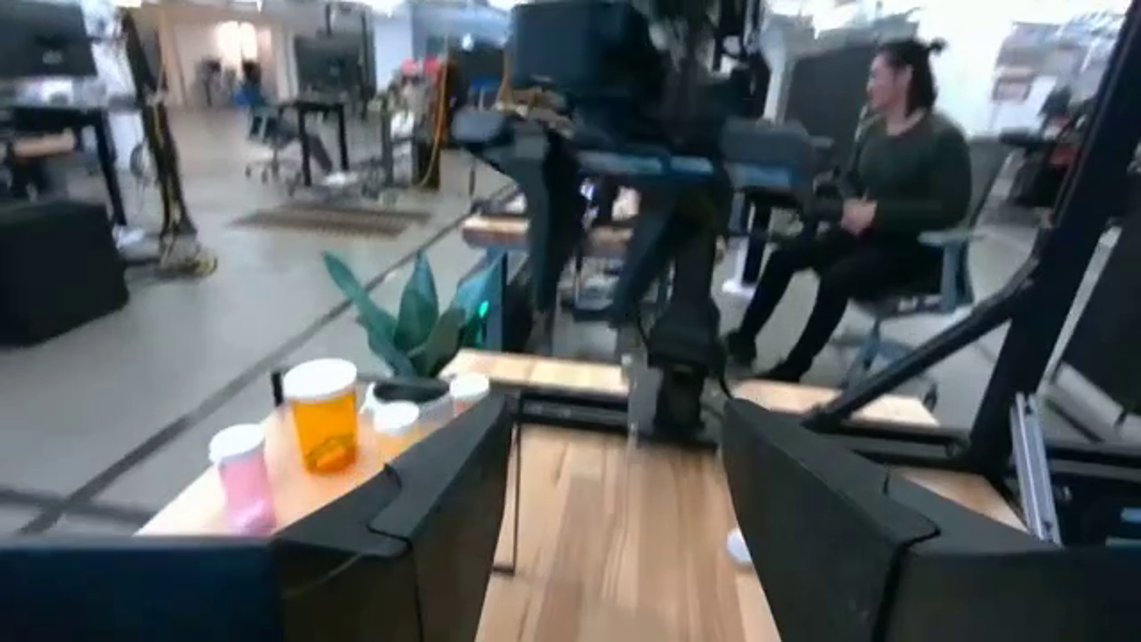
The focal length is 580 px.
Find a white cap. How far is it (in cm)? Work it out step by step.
Position in the image: (323, 377)
Opposite edges: (284, 380), (355, 380)
Size in the image = 355 − 284 = 71 px
Real size ≈ 4.6 cm
Depth = focal length × real size / size in the image = 580 × 4.6 / 71 = 37.6 cm
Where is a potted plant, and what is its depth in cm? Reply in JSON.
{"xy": [418, 337], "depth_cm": 59.4}
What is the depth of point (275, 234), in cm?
456.2
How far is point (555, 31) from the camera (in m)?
0.229
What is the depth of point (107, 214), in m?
2.906
